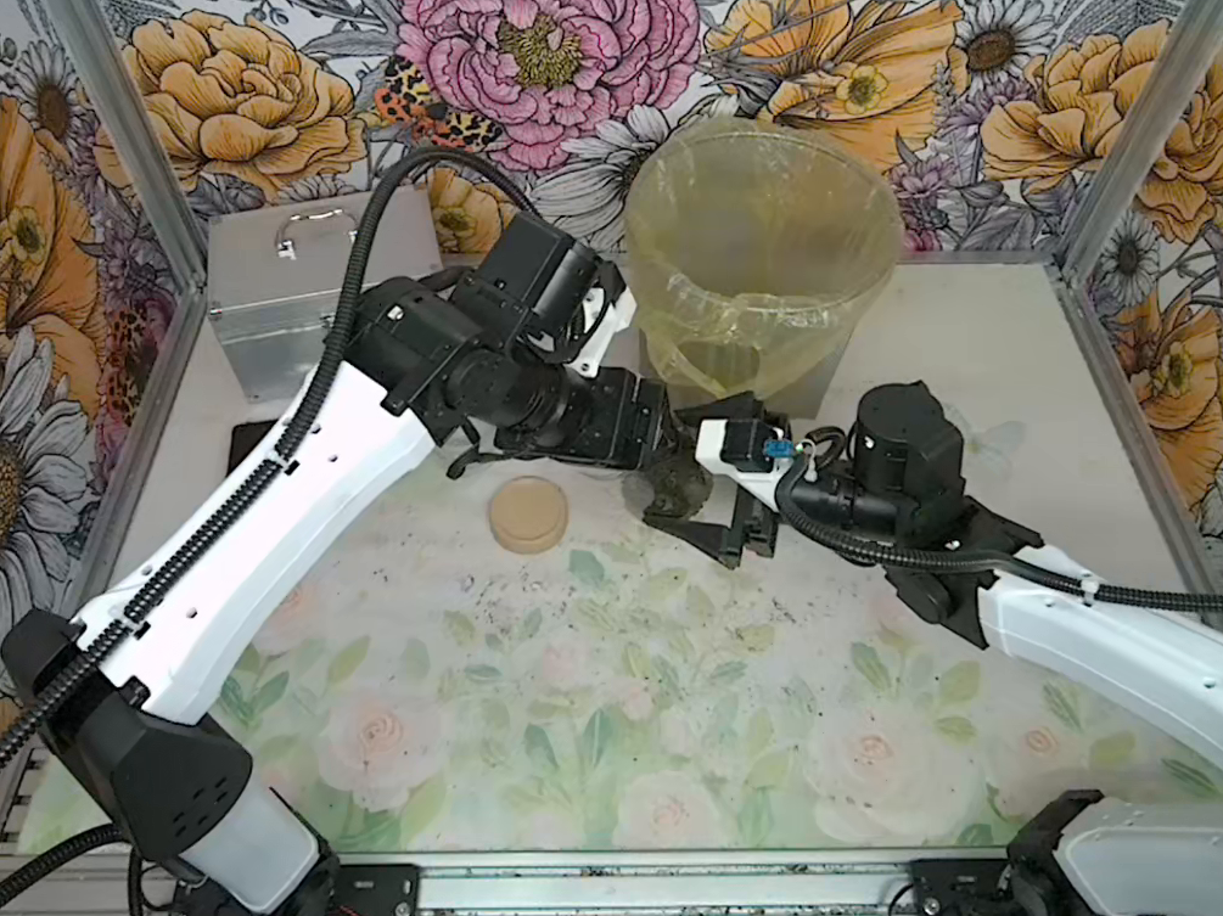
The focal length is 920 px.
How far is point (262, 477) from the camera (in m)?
0.45
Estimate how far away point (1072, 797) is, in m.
0.70
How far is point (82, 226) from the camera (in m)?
1.02
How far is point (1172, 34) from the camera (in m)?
1.02
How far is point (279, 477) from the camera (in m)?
0.45
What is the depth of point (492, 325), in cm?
53.5
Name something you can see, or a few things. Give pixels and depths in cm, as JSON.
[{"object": "foil sealed tea jar", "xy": [675, 494], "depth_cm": 75.5}, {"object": "loose beige lid", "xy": [527, 513], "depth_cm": 99.6}, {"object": "yellow bin liner bag", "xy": [759, 243], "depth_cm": 102.3}, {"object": "aluminium front rail", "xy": [67, 915], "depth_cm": 77.0}]
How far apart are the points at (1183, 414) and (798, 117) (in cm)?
55.6
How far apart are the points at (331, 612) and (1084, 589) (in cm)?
68.1
